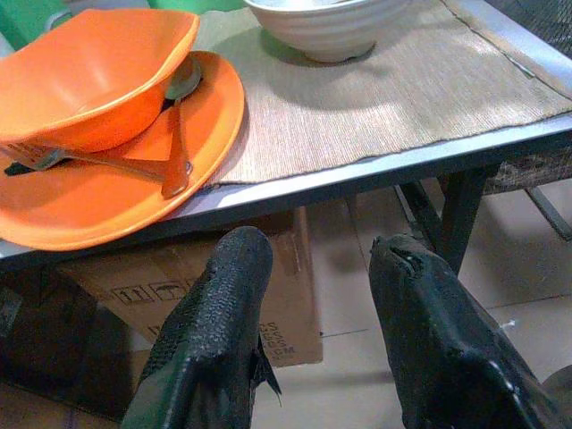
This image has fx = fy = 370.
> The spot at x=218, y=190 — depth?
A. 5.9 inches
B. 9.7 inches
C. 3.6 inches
B
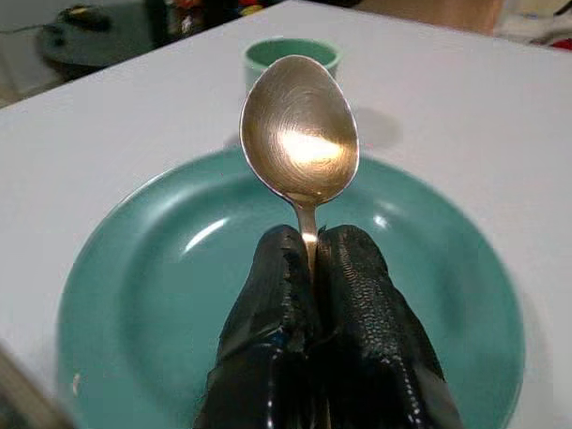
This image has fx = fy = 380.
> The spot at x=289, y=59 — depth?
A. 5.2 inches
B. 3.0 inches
A
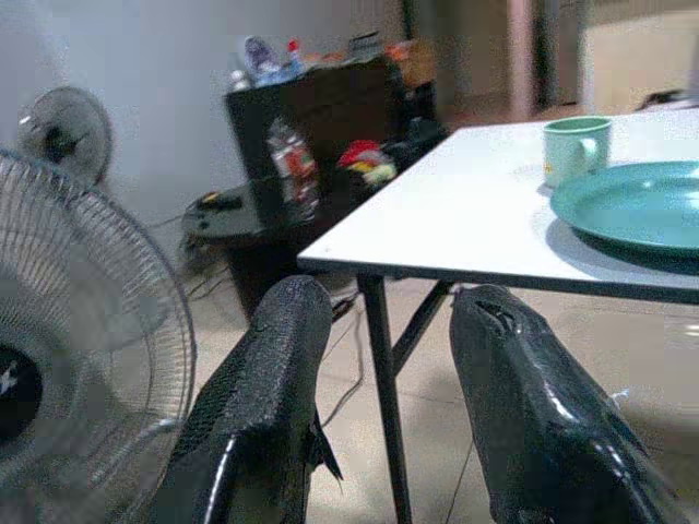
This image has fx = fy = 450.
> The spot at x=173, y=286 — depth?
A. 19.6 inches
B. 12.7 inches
A
